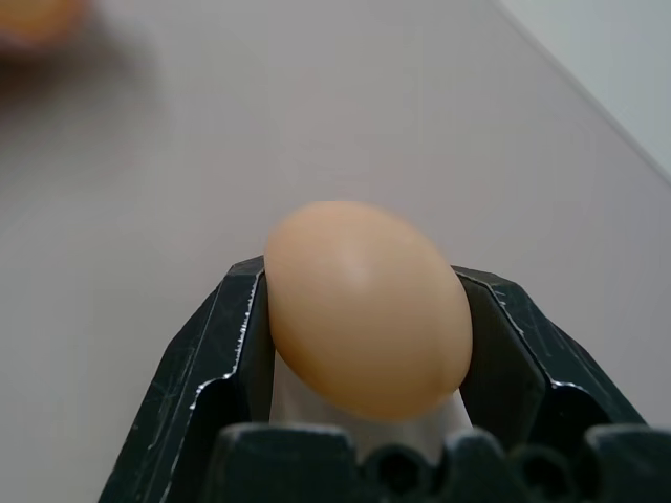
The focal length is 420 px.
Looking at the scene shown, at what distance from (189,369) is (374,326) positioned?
3.1 cm

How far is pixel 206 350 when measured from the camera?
0.206ft

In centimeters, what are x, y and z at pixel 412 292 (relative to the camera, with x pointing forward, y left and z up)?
(7.4, -1.5, -0.7)

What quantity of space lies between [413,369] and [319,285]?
22 millimetres

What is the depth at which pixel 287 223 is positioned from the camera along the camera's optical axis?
0.087 metres

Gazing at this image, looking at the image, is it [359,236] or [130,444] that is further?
[359,236]

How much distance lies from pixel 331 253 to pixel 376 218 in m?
0.014

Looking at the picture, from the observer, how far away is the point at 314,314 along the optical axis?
7.4 cm

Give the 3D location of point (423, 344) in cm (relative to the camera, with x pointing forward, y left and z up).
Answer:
(7.2, -1.6, -1.6)

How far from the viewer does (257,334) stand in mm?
68

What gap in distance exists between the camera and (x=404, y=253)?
7.9 cm

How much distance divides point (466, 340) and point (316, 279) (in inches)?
1.17

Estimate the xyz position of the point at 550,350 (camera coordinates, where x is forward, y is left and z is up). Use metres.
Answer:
(0.064, -0.034, -0.015)

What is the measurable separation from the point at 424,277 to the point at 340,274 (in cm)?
1.6

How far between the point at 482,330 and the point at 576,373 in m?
0.017

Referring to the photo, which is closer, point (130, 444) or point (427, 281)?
point (130, 444)

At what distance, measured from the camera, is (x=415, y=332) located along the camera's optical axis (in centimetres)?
7.2

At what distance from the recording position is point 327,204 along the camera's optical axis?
0.287 feet

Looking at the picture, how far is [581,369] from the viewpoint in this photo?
6.2cm

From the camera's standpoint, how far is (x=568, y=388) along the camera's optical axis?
0.195ft
